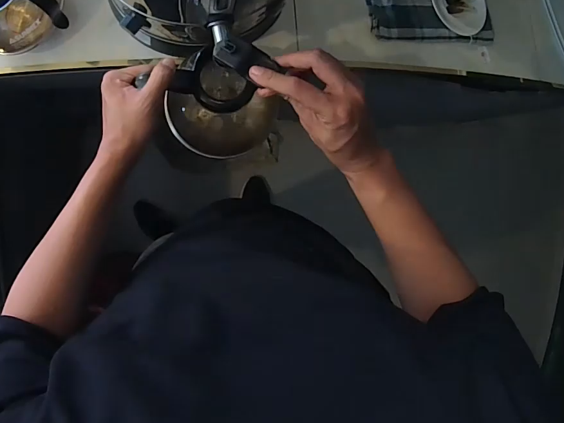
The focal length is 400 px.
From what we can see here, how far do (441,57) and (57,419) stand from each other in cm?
77.8

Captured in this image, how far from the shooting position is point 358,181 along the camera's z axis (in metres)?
0.43

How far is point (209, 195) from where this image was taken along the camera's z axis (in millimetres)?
1500

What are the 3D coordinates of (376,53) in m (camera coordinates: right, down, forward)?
(0.176, -0.268, 0.644)

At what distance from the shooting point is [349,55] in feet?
2.10

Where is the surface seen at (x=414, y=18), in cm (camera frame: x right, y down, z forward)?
(25.9, -33.6, 63.7)

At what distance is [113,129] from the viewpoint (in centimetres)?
40.4

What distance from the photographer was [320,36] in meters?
0.61

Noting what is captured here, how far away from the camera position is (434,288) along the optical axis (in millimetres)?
421

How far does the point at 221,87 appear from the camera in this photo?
1.835ft

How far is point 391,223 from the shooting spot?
0.43 metres

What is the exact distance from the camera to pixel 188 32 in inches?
20.69

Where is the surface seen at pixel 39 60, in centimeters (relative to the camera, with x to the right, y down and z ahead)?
(-41.5, -25.7, 55.5)
